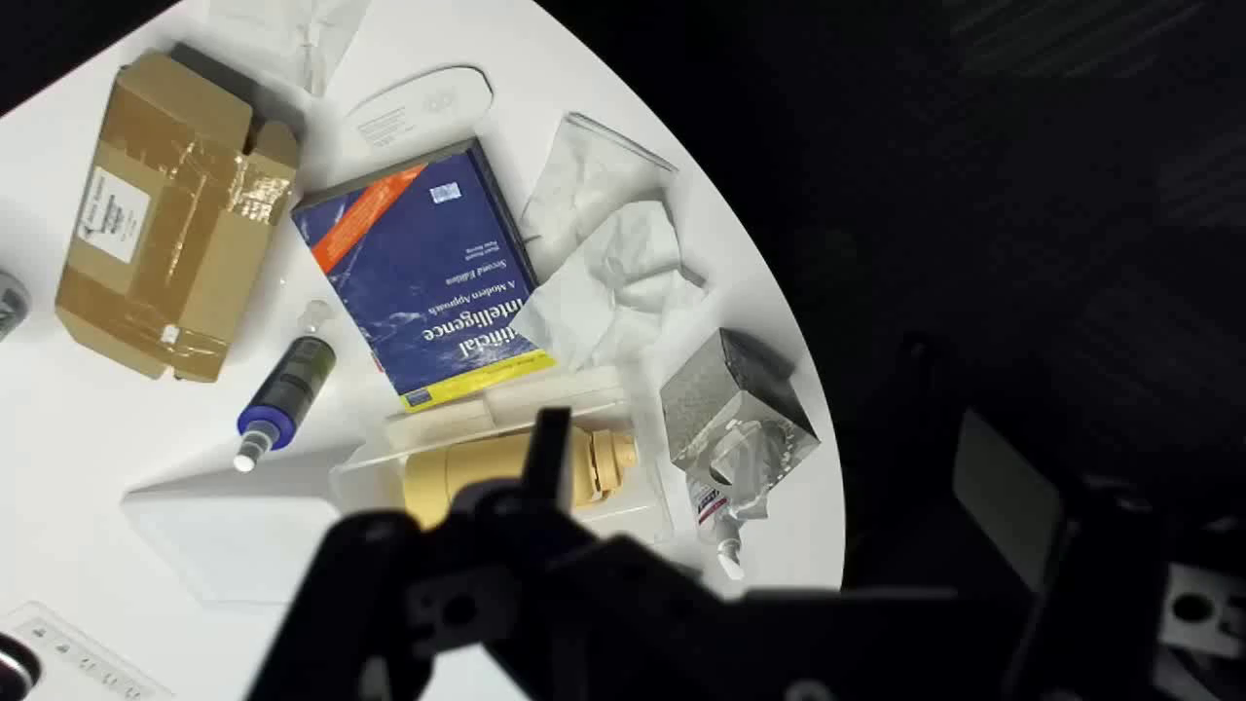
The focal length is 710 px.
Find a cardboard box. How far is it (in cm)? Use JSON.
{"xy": [188, 191], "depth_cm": 63.1}
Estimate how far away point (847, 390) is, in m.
1.99
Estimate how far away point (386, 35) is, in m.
0.63
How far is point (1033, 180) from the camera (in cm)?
170.3
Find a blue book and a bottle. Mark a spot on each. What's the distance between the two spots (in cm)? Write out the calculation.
Blue book: at (409, 232), depth ≈ 69.3 cm
Bottle: at (270, 420), depth ≈ 67.2 cm
Gap in the image plane ≈ 21.9 cm
Depth gap = 69.3 − 67.2 = 2.1 cm
Total distance = √(gap in the image plane² + depth gap²) = √(21.9² + 2.1²) = 22.0 cm
